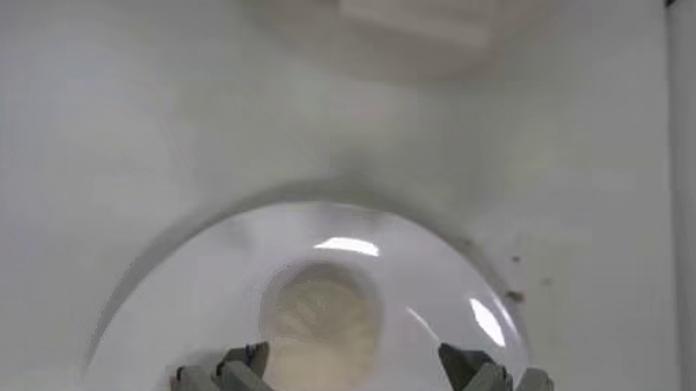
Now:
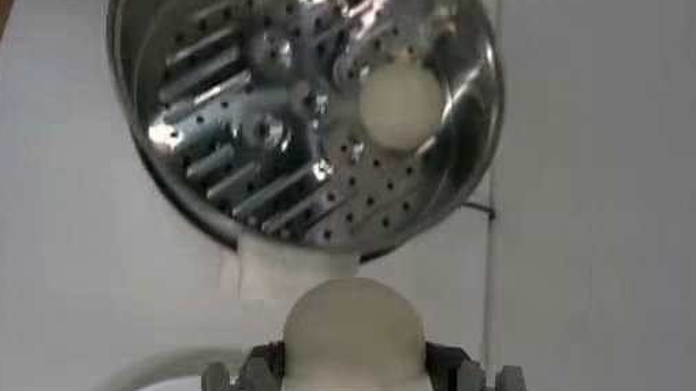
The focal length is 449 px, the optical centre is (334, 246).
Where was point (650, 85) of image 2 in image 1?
out of view
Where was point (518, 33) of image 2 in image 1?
out of view
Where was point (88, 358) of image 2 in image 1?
[149, 198]
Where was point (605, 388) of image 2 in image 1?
out of view
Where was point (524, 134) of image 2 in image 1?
out of view
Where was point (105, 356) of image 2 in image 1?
[172, 194]
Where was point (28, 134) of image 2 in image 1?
out of view
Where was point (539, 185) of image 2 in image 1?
out of view
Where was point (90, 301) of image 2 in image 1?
[144, 123]
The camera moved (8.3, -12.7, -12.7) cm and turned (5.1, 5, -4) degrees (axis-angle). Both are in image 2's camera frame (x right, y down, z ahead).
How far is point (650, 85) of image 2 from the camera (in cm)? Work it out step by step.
Match in image 1: out of view, so can't triangulate
Depth ≈ 38.4 cm
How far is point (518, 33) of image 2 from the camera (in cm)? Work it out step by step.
Match in image 1: out of view, so can't triangulate
Depth ≈ 61.4 cm
